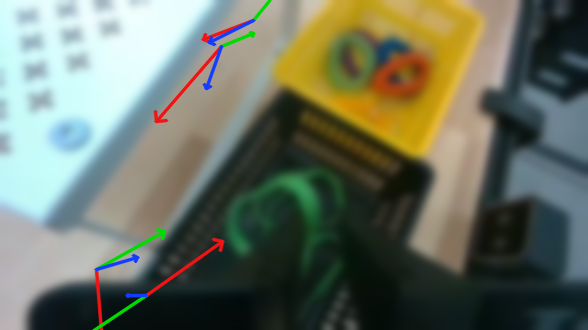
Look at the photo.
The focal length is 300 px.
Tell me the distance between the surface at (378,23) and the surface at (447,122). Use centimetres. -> About 11.4 cm.
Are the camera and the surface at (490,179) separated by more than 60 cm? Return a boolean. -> False
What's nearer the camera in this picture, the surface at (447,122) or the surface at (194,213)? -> The surface at (194,213).
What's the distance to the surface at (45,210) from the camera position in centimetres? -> About 7.4 cm.
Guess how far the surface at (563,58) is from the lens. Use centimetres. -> About 47.9 cm.
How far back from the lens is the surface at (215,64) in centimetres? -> About 26.1 cm.
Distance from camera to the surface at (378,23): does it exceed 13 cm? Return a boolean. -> True
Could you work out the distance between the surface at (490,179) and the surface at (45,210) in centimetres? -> About 29.1 cm.
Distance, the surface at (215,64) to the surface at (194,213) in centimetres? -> About 15.5 cm.
